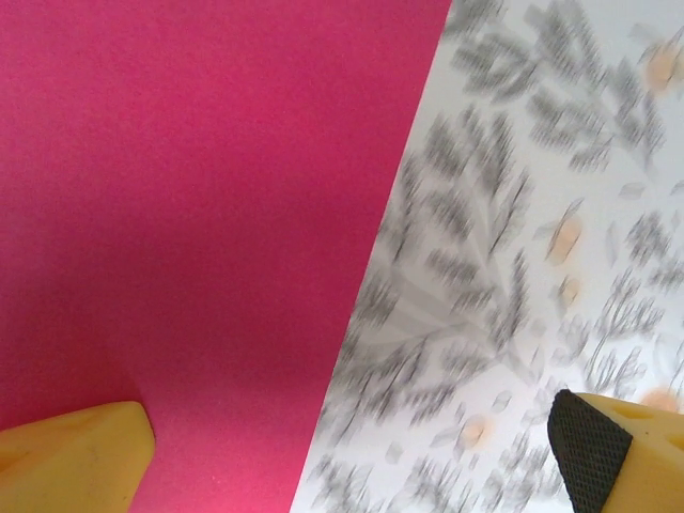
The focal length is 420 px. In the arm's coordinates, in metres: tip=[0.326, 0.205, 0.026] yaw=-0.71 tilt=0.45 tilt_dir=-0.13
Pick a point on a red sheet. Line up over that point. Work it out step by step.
Red sheet: at (200, 152)
Where the gripper would land: (327, 384)
Offset right in the image ≈ -0.027 m
Offset up in the image ≈ 0.057 m
Image right, in the arm's axes = (cos(yaw), sin(yaw)) = (cos(-0.71), sin(-0.71)) = (0.758, -0.652)
Image up, in the arm's axes = (-sin(yaw), cos(yaw)) = (0.652, 0.758)
Move = offset right × image right + offset up × image up = -0.027 × (0.758, -0.652) + 0.057 × (0.652, 0.758) = (0.017, 0.061) m
Goal = tip + move = (0.326, 0.205) + (0.017, 0.061) = (0.343, 0.266) m
Length of the move = √(0.017² + 0.061²) = 0.063 m
Lined up to begin with (within 0.02 m)? 0.063 ≥ 0.02, so no
